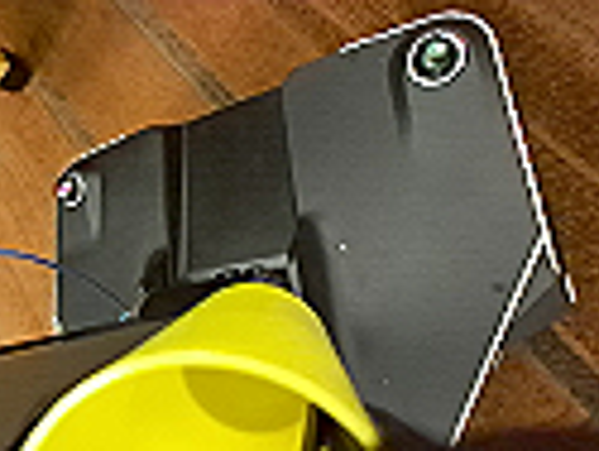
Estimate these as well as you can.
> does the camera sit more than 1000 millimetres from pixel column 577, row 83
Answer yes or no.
no
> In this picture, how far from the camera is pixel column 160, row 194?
approx. 603 millimetres
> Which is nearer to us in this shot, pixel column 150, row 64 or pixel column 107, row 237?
pixel column 107, row 237
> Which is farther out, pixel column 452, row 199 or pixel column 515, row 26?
pixel column 515, row 26
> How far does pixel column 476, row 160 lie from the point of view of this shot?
approx. 447 millimetres
